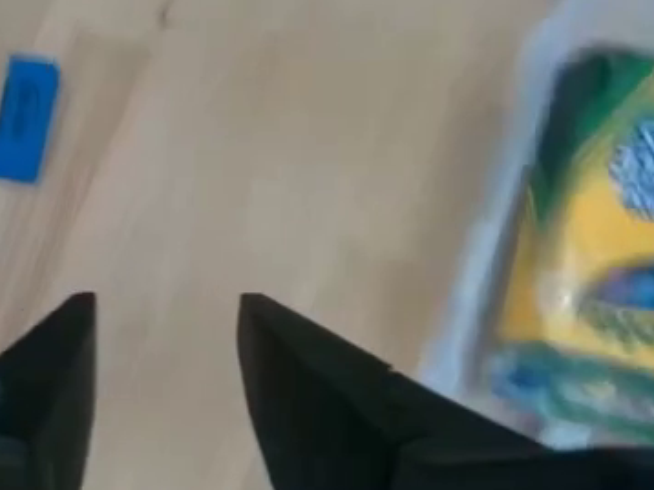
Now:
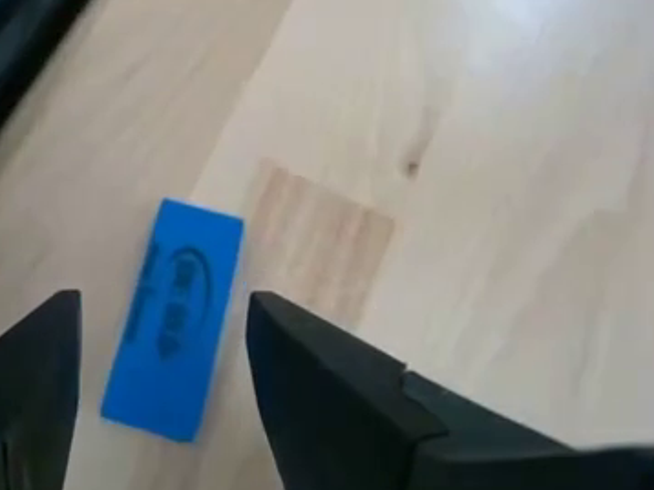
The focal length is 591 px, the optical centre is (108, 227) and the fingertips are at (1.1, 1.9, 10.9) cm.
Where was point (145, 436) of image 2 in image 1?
[9, 183]
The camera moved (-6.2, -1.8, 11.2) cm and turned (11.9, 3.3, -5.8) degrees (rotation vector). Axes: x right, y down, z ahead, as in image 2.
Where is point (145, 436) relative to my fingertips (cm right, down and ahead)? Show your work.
Same point in image 1: (9, 183)
Lens distortion: small
Corrected for the turn = (9, 183) rotated by (-11.9, -3.3, 5.8) degrees = (-28, 295)
Parallax in x = -28 − 145 = -173 px
Pixels from centre = -28 − 108 = -136 px
Depth = (focal length × move right − pixels from centre × move ahead) / parallax = (591 × (-6.2) − (-136) × 11.2) / (-173) = (-3664.2 − (-1523.2)) / (-173) = -2141 / (-173) = 12.4 cm
Right of the camera = (x − centre x) × depth / focal length = (145 − 108) × 12.4 / 591 = 0.8 cm
Down from the camera = (y − centre y) × depth / focal length = (436 − 227) × 12.4 / 591 = 4.4 cm
Offset = (right, down, depth) − fingertips = (0.8, 4.4, 12.4) − (1.1, 1.9, 10.9) = (-0.3, 2.5, 1.5) cm
If I closed now, would that point be between the fingertips? no
